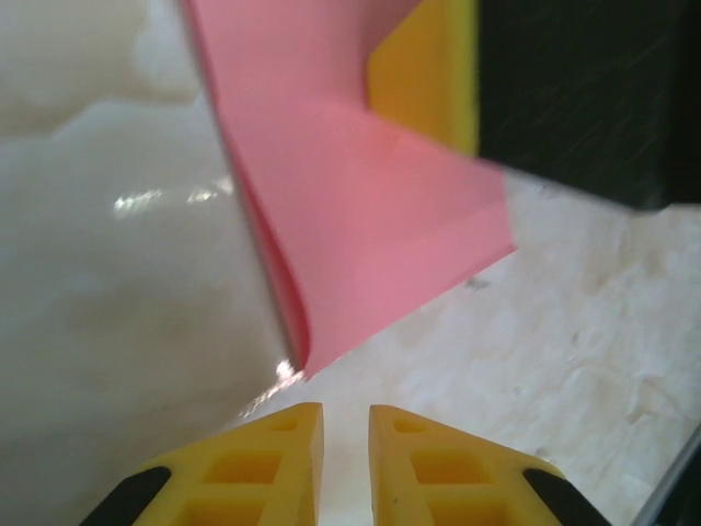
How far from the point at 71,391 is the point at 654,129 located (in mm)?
112

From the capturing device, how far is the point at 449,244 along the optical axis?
0.139 meters

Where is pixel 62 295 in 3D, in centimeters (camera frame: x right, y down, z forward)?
(-5.2, 0.5, 7.9)

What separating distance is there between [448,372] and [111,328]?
0.340ft

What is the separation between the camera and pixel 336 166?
0.363 feet

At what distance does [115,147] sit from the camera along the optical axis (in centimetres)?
8.2

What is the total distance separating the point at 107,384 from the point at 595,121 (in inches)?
3.97

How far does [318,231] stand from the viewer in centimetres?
11.0

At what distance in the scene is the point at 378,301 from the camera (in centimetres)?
12.4

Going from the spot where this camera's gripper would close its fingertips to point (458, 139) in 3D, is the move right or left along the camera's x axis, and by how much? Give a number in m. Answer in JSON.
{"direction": "right", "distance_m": 0.021}

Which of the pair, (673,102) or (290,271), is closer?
(673,102)

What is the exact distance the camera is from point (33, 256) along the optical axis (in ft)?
0.250

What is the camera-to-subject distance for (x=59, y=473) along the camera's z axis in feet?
0.269

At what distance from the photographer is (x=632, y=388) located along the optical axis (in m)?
0.238

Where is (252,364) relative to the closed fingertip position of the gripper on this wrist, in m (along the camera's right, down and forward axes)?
(-0.023, -0.011, 0.009)

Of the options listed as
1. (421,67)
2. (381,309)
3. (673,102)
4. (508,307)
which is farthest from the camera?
(508,307)

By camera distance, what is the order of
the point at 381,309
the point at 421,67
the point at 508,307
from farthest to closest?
the point at 508,307
the point at 381,309
the point at 421,67

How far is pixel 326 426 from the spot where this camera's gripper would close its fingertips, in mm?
26

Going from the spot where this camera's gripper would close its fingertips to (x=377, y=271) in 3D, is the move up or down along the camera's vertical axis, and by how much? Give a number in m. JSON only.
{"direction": "up", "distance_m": 0.033}

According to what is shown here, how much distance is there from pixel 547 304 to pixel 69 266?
0.547 feet

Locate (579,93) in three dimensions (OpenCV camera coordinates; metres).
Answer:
(0.038, -0.028, 0.068)

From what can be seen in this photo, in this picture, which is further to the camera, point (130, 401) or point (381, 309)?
point (381, 309)

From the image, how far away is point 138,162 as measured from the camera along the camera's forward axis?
0.277 feet

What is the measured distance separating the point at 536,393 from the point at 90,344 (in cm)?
16.6

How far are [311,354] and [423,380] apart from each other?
44 millimetres

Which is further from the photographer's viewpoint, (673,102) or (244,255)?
(244,255)

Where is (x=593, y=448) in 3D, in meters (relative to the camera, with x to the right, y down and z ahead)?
(0.127, 0.092, 0.216)
